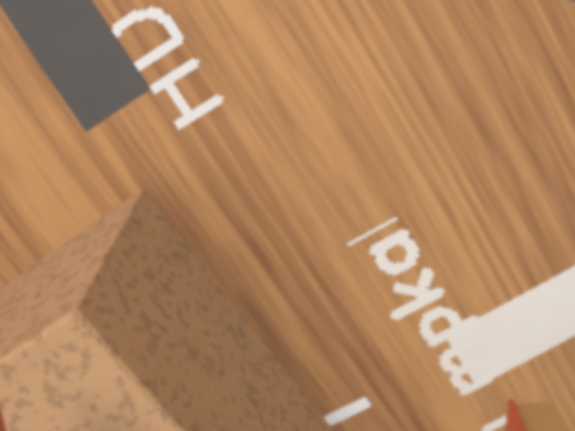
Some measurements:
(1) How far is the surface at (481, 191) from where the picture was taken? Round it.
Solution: 0.18 meters
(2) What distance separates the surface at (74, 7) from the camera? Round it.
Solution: 0.17 meters
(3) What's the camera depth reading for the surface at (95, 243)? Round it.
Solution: 0.16 meters
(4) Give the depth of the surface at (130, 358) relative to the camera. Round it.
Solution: 0.14 meters
